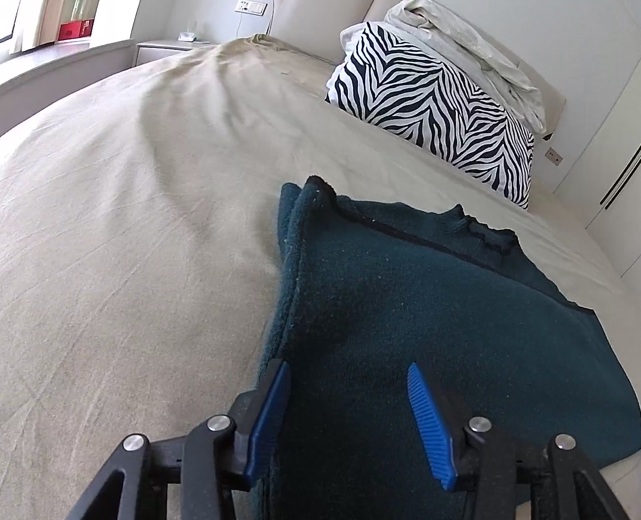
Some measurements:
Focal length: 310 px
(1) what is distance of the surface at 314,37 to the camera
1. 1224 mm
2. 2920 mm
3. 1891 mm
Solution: 1
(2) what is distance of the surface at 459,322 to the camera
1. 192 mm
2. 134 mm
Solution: 1
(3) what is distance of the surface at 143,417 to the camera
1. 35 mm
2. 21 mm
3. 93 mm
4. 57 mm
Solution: 3
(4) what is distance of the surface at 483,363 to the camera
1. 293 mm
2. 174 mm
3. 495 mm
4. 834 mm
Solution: 2
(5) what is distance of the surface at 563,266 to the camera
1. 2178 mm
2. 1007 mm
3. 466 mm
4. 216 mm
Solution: 3
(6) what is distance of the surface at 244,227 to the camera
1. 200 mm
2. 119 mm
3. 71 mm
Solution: 1
